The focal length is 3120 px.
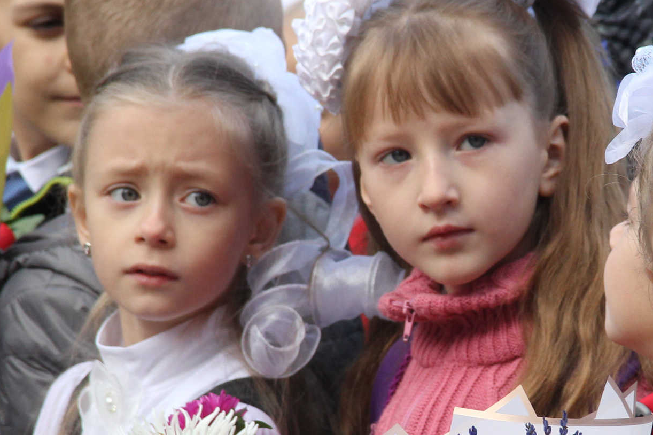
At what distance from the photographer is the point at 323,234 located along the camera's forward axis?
6476 mm

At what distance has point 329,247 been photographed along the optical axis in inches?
250

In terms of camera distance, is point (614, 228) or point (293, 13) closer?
point (614, 228)

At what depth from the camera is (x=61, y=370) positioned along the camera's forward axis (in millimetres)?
6776

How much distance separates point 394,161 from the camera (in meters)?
5.72

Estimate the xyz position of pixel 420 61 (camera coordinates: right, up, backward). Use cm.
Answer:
(17, 28, -558)

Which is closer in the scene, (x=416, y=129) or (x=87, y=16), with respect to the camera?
(x=416, y=129)

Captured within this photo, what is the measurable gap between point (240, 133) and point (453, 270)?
2.23ft

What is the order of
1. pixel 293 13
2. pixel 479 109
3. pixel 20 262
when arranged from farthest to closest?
pixel 293 13
pixel 20 262
pixel 479 109

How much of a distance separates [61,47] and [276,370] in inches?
99.8

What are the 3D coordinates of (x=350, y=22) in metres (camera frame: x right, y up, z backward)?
(0.05, 0.37, -5.93)

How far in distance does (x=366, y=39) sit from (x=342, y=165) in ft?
2.15

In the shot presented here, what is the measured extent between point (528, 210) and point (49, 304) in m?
1.43

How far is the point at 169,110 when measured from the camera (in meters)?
6.04

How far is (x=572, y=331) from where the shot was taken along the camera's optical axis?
5551 mm

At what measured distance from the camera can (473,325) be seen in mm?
5811

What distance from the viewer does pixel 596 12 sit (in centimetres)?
701

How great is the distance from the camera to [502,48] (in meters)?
5.65

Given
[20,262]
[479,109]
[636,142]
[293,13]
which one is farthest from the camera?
[293,13]

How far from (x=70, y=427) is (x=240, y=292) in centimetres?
45

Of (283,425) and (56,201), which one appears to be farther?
(56,201)

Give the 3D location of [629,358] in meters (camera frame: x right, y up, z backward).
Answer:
(0.54, -0.25, -5.56)

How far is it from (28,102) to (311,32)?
2.46m
